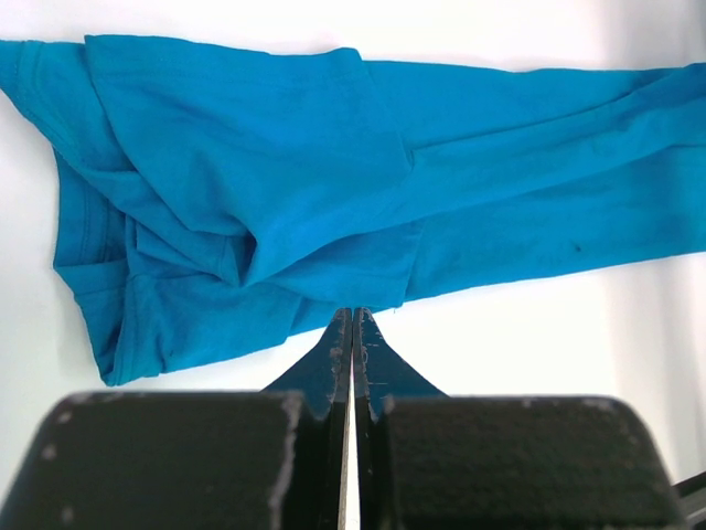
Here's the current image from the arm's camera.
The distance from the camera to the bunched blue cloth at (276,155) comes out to 23 cm.
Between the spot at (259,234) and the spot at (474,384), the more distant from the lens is the spot at (474,384).
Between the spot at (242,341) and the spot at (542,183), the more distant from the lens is the spot at (542,183).
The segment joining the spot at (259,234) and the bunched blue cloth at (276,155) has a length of 6 cm.
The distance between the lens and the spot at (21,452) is 20 cm.
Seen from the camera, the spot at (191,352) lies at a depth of 21 cm.
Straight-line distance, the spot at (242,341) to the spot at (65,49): 16 cm.
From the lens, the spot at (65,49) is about 19 cm away.
